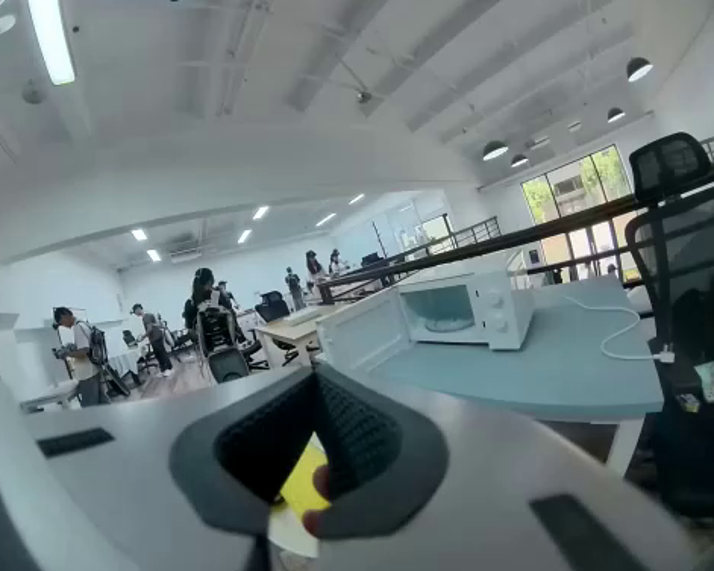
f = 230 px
From this vantage point, how far off is pixel (129,382)?
(A) 3.11 m
(B) 1.73 m
-> (A)
How far apart, point to point, are pixel (155,215) and pixel (317,196)?
(A) 2.04 m
(B) 1.21 m
-> (A)
How far into the scene is pixel (463,273), counting from the camera?
(A) 0.25 m
(B) 0.74 m
(C) 0.43 m
-> (B)
Any idea how far pixel (482,109) is from pixel (129,382)?
(A) 19.59 m
(B) 84.76 m
(C) 40.75 m
(D) 9.42 m
-> (D)
What's the camera's distance to pixel (155,215)?
(A) 0.37 m
(B) 0.80 m
(C) 1.70 m
(D) 3.63 m
-> (C)
Looking at this photo, what's the depth of pixel (482,109)?
(A) 8.86 m
(B) 5.98 m
(C) 4.04 m
-> (C)
Tell me how far into the scene pixel (340,73) sits, measured from the camera.
(A) 1.26 m
(B) 2.35 m
-> (B)
